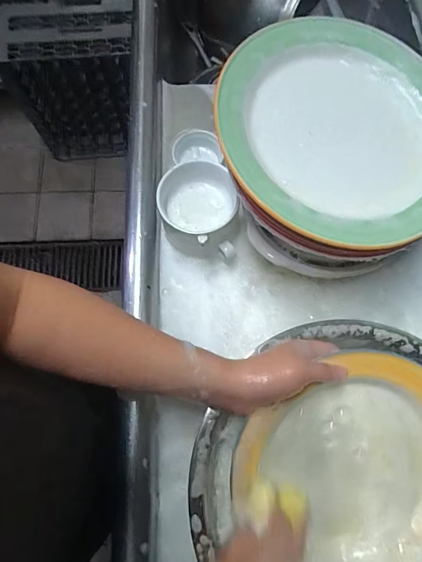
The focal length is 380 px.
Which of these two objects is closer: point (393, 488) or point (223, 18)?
point (393, 488)

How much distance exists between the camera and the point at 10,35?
103.7cm

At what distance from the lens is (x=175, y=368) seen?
0.36 meters

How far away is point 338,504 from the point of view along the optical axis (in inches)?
16.19

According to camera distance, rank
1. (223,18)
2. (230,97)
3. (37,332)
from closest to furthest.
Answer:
(37,332) → (230,97) → (223,18)

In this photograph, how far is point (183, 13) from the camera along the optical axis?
1.12m

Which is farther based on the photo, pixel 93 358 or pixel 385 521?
pixel 385 521

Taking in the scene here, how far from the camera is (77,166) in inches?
58.04

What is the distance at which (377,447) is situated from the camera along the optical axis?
0.41 meters

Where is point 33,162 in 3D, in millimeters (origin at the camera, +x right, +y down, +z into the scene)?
(-680, -454, 1472)

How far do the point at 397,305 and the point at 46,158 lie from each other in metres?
1.40

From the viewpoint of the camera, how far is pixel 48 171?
57.86 inches

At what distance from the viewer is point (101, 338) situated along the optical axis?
345mm

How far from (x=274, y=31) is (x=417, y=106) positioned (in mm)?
174

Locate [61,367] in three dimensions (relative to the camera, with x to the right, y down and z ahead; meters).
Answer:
(-0.131, 0.075, 0.337)

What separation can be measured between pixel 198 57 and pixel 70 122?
1.711ft

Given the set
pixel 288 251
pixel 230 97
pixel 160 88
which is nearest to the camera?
pixel 230 97

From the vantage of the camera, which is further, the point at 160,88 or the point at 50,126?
the point at 50,126

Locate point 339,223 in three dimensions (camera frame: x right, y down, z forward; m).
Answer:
(0.121, -0.054, 0.355)

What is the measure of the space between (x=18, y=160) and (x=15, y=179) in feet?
0.27

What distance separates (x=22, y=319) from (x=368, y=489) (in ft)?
1.28

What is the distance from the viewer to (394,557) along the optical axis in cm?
40.1

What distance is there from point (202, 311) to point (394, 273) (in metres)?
0.27
